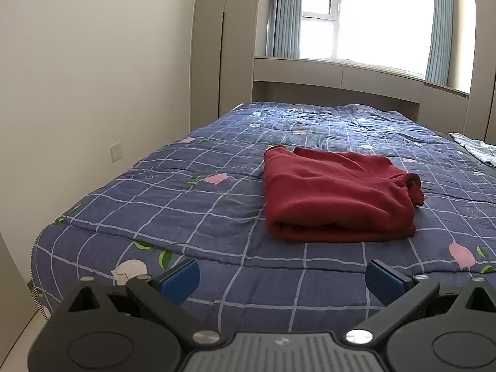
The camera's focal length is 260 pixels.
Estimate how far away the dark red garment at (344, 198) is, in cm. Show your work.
Physical size ~ 19.7 cm
Edges: (264, 191), (415, 205)
Size in pixels = sqrt((415 - 264)**2 + (205 - 191)**2) = 152 px
Distance from the camera = focal length * physical size / size in pixels = 260 * 19.7 / 152 = 33.7 cm
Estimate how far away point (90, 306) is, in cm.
7.3
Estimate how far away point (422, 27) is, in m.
1.944
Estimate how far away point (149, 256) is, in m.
0.258
